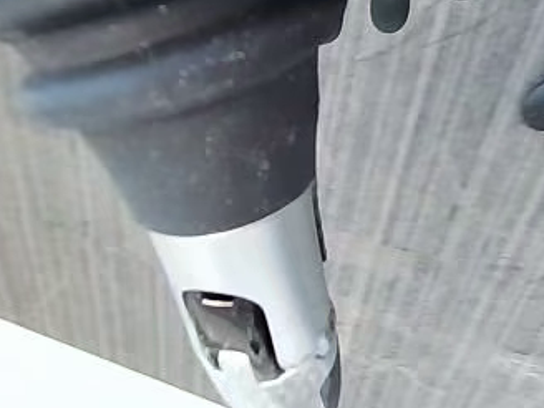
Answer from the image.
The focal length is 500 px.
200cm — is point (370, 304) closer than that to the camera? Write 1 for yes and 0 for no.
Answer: 1
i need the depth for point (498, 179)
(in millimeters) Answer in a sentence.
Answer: Point (498, 179) has a depth from the camera of 650mm.
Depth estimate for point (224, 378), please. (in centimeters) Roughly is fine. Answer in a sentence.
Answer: From the lens, point (224, 378) is about 8cm away.
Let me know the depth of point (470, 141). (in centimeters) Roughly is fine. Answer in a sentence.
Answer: Point (470, 141) appears at a camera distance of 64cm.
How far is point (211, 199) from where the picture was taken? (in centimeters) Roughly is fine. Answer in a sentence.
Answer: Measured from the camera, point (211, 199) is 6cm away.
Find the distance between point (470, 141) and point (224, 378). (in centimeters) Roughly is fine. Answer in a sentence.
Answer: The Euclidean distance from point (470, 141) to point (224, 378) measures 63cm.
